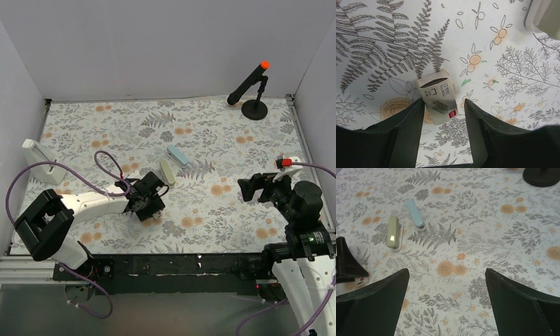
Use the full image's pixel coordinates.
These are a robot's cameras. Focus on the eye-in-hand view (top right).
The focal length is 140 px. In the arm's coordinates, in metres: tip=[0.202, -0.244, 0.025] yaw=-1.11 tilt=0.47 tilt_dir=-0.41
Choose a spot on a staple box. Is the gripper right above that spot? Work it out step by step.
Staple box: at (437, 96)
Where the gripper would land: (444, 101)
Error right in the image ~ -0.009 m
Error up in the image ~ 0.013 m
Image right, in the arm's axes = (cos(yaw), sin(yaw)) = (cos(-1.11), sin(-1.11)) = (0.445, -0.896)
Image up, in the arm's axes = (-sin(yaw), cos(yaw)) = (0.896, 0.445)
Move = error right * image right + error up * image up = -0.009 * (0.445, -0.896) + 0.013 * (0.896, 0.445) = (0.008, 0.014) m
Target = tip + move = (0.202, -0.244) + (0.008, 0.014) = (0.210, -0.230) m
Length of the move = sqrt(0.008**2 + 0.014**2) = 0.016 m
Lined up (within 0.02 m)? 0.016 < 0.02, so yes
